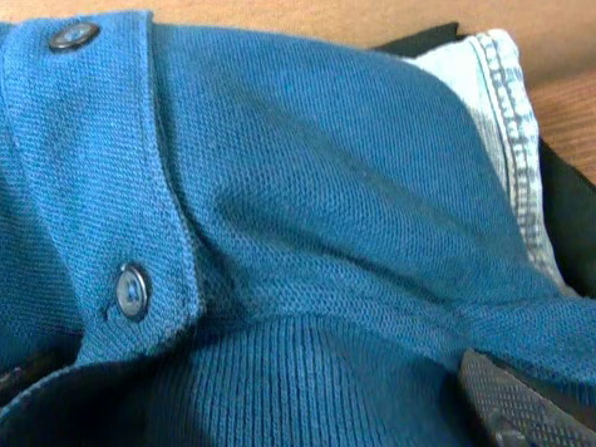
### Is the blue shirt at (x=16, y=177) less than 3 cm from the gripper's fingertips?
no

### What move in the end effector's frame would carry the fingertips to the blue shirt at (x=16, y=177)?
6.0 cm left, then 4.1 cm up, then 1.8 cm forward

